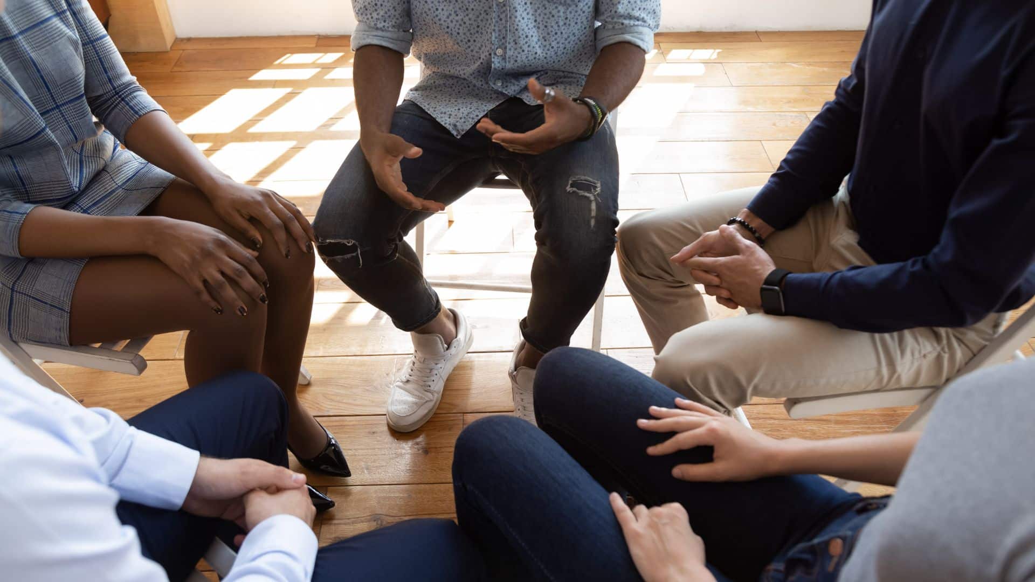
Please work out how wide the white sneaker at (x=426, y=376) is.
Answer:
Something like 0.09 meters.
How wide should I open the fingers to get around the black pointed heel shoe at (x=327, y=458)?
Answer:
Around 0.07 meters, I'd say.
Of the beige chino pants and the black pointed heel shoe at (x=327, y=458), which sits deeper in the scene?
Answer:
Farther: the black pointed heel shoe
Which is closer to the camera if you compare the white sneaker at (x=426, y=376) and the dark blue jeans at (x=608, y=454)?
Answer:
The dark blue jeans is closer to the camera.
